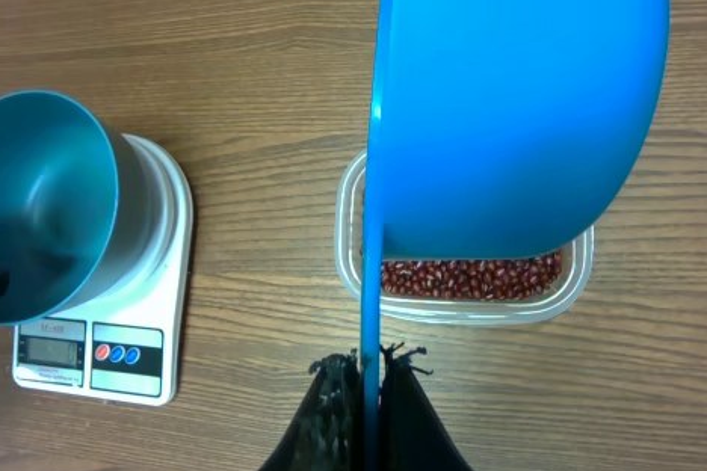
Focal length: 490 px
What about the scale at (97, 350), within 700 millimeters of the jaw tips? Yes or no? yes
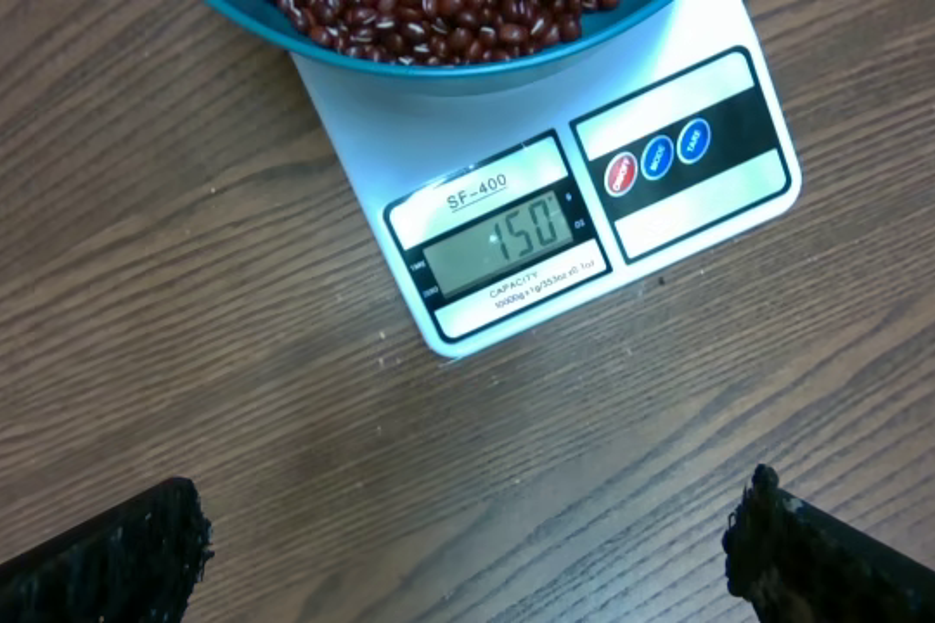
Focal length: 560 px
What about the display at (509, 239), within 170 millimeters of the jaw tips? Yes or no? yes
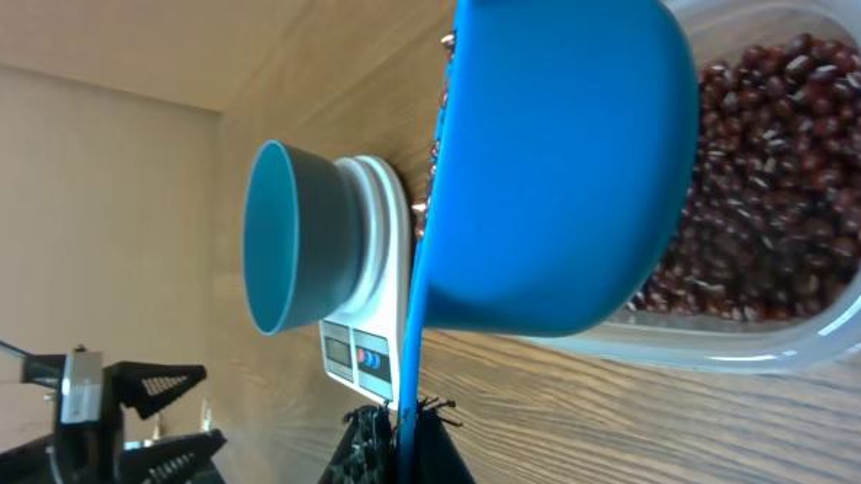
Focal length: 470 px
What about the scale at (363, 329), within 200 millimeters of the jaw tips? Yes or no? no
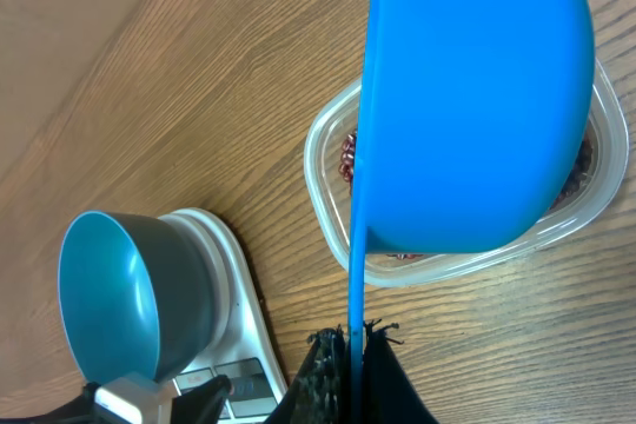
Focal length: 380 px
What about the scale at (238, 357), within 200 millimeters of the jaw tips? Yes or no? no
